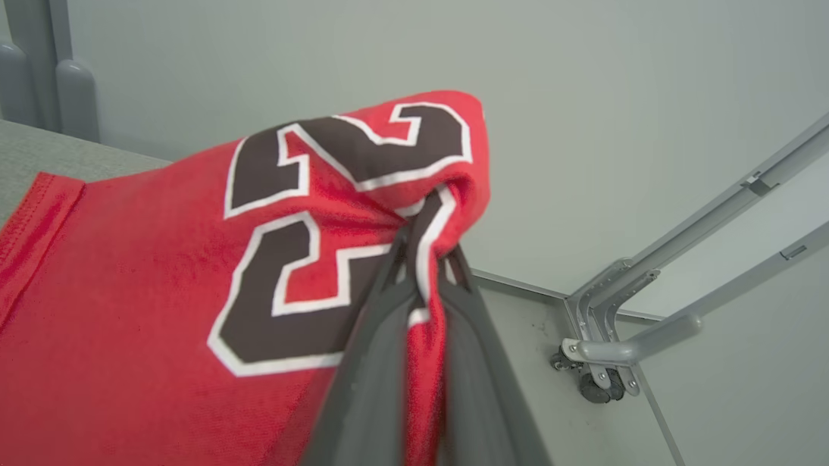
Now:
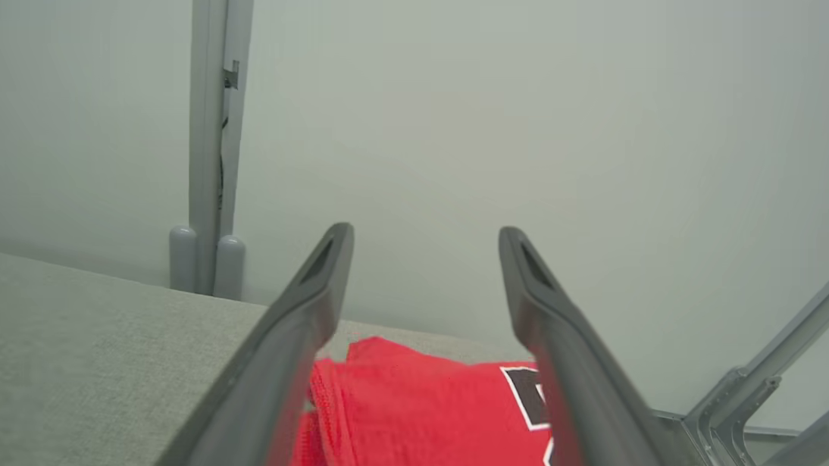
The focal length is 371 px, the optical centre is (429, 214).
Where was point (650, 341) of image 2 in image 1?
[552, 227]
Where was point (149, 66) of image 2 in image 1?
out of view
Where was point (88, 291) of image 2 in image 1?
out of view
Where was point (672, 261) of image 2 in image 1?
[588, 150]
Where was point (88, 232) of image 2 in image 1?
out of view
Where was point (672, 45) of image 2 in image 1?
out of view
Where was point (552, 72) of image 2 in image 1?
out of view
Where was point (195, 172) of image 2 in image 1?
out of view
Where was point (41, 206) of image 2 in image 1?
out of view
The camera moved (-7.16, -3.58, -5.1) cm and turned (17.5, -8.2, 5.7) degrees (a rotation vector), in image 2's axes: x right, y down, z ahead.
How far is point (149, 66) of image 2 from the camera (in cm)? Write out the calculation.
Match in image 1: out of view, so can't triangulate
Depth by eye ≈ 45.5 cm
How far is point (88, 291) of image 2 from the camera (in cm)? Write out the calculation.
Match in image 1: out of view, so can't triangulate
Depth by eye ≈ 28.8 cm
